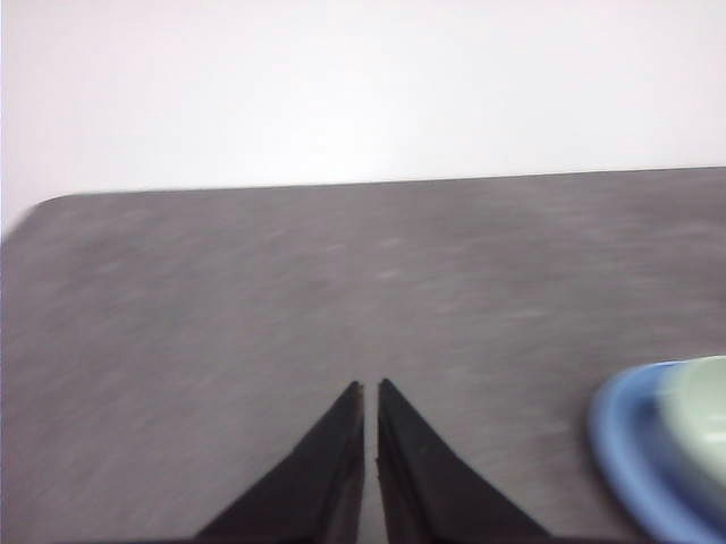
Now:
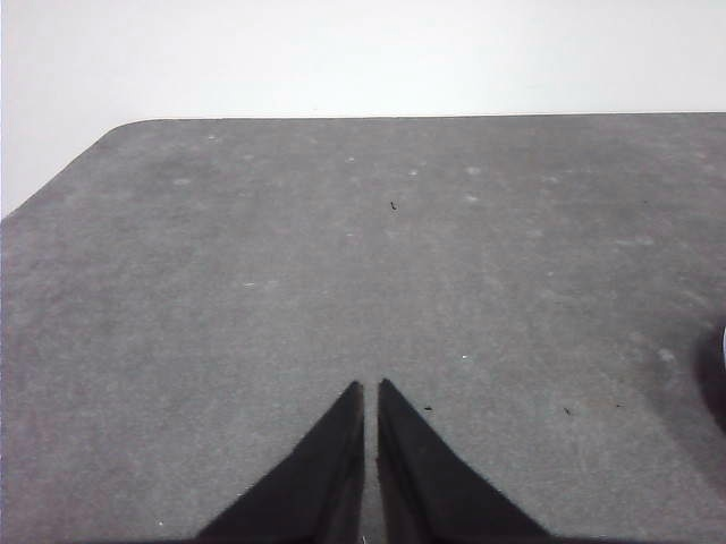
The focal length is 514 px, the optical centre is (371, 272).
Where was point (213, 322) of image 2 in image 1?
[156, 427]
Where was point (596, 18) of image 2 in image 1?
[489, 98]
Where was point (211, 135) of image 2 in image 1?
[135, 209]
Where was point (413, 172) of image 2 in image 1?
[334, 247]
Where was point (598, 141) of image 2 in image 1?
[497, 207]
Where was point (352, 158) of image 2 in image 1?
[277, 232]
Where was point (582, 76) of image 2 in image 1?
[481, 146]
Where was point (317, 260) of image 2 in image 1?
[251, 349]
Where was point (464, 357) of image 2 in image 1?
hidden
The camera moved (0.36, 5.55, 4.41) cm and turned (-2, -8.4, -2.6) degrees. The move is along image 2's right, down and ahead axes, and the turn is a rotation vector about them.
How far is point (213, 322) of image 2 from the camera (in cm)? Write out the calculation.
In image 1: (156, 427)
Lens distortion: small
Without the rotation = (156, 427) rotated by (2, 8.4, 2.6) degrees = (236, 393)
Shift in y = 393 - 322 = 71 px
Pixels from centre = 393 - 272 = 121 px
Depth = (focal length × move down - pixels from centre × move ahead) / shift = (514 × 5.55 - 121 × 4.41) / 71 = (2852.7 - 533.61) / 71 = 2319.09 / 71 = 32.7 cm
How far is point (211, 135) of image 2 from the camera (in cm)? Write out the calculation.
In image 1: (135, 209)
Lens distortion: small
Without the rotation = (135, 209) rotated by (2, 8.4, 2.6) degrees = (223, 186)
Shift in y = 186 - 135 = 51 px
Pixels from centre = 186 - 272 = -86 px
Depth = (focal length × move down - pixels from centre × move ahead) / shift = (514 × 5.55 - (-86) × 4.41) / 51 = (2852.7 - (-379.26)) / 51 = 3231.96 / 51 = 63.4 cm
